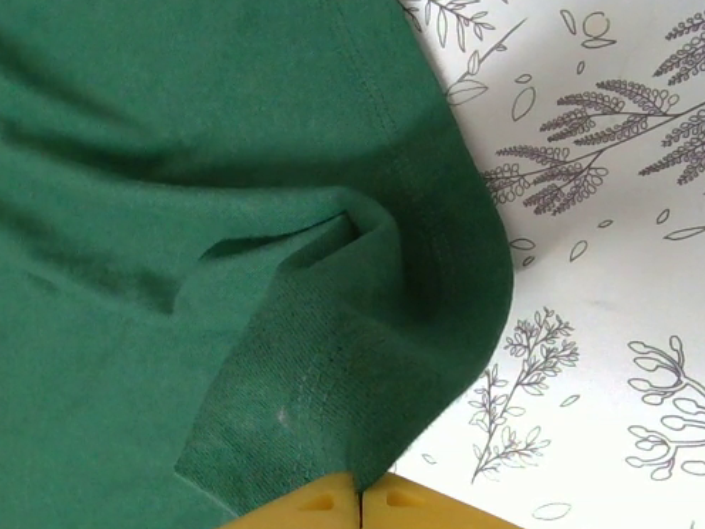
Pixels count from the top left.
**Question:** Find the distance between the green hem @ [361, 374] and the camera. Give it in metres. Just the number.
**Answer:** 0.105

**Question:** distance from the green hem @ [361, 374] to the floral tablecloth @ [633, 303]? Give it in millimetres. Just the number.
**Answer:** 72

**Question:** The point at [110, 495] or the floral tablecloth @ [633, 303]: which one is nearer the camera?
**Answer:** floral tablecloth @ [633, 303]

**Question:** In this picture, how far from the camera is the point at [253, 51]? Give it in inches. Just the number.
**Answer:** 7.5

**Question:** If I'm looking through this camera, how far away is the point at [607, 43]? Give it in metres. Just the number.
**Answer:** 0.133

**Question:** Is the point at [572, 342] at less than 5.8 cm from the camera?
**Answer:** No

